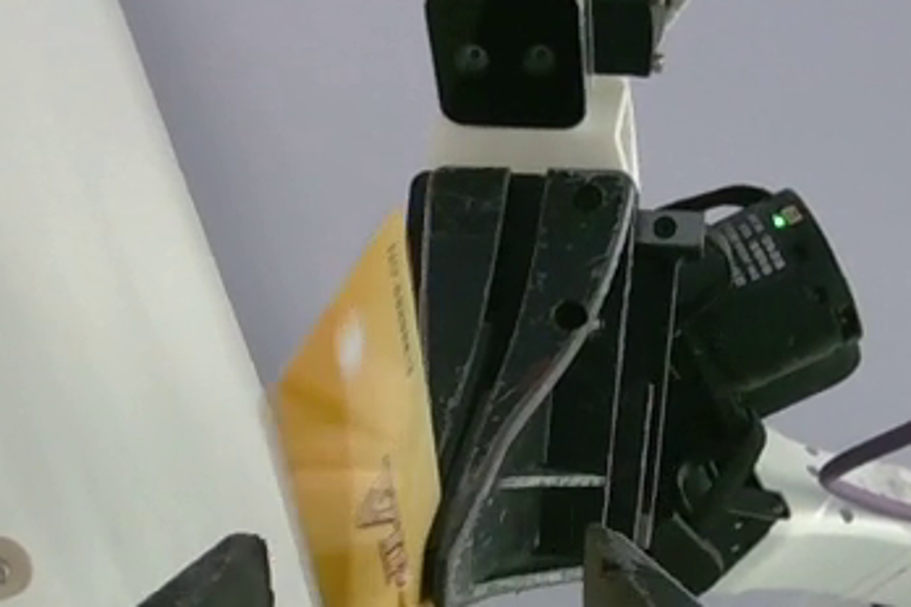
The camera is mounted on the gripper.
- how far sideways is the yellow credit card at pixel (354, 409) from the tool tip
Round it.
- 1 cm to the left.
